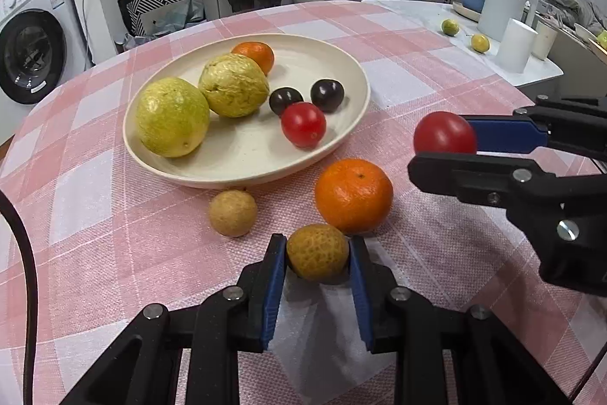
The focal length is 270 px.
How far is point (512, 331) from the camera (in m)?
0.099
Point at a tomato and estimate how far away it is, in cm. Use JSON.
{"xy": [303, 124], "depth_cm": 16.1}
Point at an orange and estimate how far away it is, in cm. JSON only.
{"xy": [353, 195], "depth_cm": 12.3}
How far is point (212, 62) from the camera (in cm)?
16.6
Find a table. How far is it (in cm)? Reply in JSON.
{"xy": [107, 205], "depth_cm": 14.6}
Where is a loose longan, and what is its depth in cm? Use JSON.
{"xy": [233, 212], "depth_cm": 12.5}
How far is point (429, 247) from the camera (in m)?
0.136
